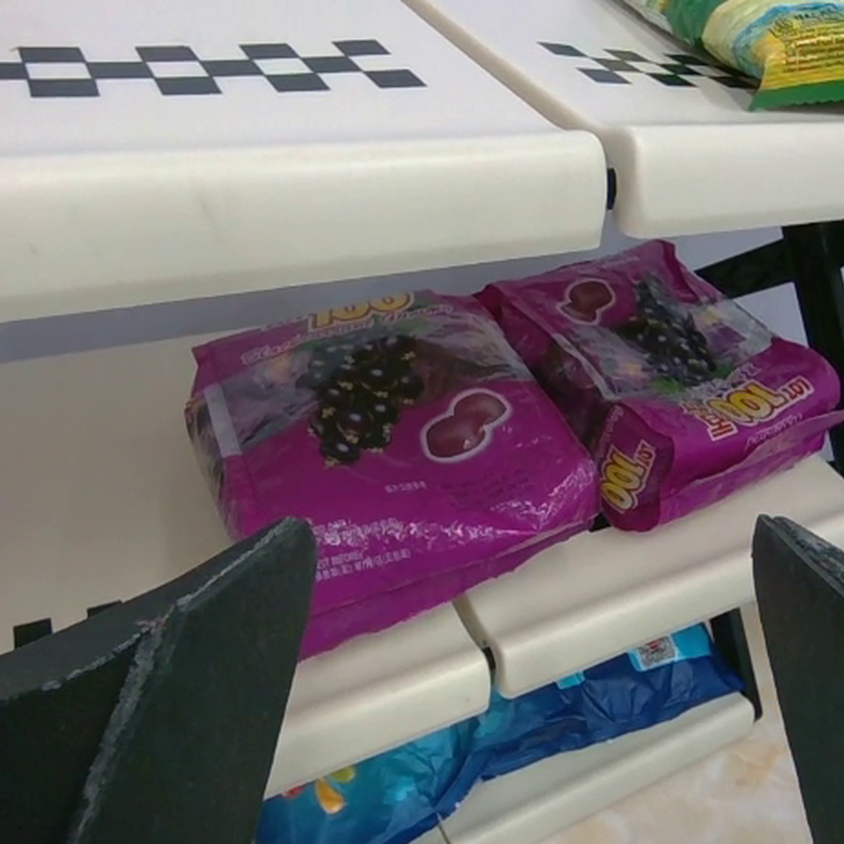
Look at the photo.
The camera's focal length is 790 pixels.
**Question:** Which way must the camera pan, left or right, for the top tier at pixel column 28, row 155 to arrive at the middle of the frame?
**Answer:** Left.

**Question:** Looking at this photo's reflection in a mirror, which side of the picture is the top tier on, right or left?
**Answer:** Right.

